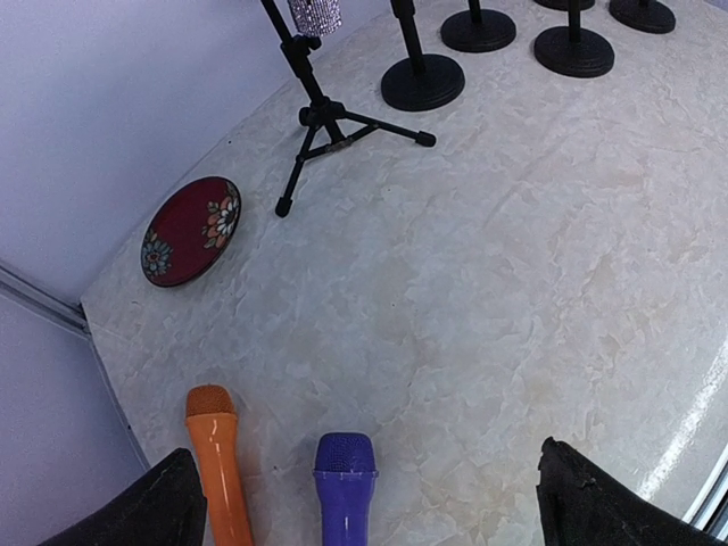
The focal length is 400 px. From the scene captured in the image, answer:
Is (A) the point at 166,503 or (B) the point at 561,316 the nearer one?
(A) the point at 166,503

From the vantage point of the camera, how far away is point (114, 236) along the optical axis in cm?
51.5

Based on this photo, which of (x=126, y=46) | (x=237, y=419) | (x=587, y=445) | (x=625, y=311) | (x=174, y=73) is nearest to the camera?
(x=587, y=445)

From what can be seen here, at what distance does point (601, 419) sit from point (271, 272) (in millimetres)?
339

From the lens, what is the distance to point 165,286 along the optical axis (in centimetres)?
43.0

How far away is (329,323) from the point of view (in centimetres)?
36.7

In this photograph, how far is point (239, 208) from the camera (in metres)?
0.45

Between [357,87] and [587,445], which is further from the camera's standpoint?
[357,87]

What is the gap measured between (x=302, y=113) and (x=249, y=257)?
16.9cm

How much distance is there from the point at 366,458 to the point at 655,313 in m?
0.26

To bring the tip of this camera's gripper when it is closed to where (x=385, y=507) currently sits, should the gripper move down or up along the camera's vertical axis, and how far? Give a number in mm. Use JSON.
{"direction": "down", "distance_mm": 133}

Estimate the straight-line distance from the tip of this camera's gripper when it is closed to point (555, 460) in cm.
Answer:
4.7

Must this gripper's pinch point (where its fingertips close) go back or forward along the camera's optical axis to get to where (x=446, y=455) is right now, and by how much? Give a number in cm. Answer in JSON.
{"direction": "forward", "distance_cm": 19.1}

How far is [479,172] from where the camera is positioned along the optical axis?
394mm

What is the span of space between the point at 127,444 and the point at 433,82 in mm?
592

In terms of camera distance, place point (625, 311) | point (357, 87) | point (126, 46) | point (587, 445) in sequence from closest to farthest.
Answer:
point (587, 445)
point (625, 311)
point (126, 46)
point (357, 87)

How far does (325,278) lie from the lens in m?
0.39

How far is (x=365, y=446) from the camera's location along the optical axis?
0.905 ft

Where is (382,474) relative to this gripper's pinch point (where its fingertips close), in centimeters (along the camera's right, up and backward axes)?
(1.3, -10.9, -19.8)

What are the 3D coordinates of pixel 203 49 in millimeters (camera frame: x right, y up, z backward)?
(-217, 301, -452)

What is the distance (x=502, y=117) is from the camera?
0.42 metres

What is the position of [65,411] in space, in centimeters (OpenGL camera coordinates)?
(-34.6, -15.9, -35.5)

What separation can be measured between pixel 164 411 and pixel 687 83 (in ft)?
2.46

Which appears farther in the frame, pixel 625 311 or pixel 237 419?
pixel 237 419

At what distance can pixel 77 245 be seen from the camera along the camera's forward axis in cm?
47.7

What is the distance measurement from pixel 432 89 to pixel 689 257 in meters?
0.34

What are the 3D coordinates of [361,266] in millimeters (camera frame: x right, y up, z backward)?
(-4, 7, -384)
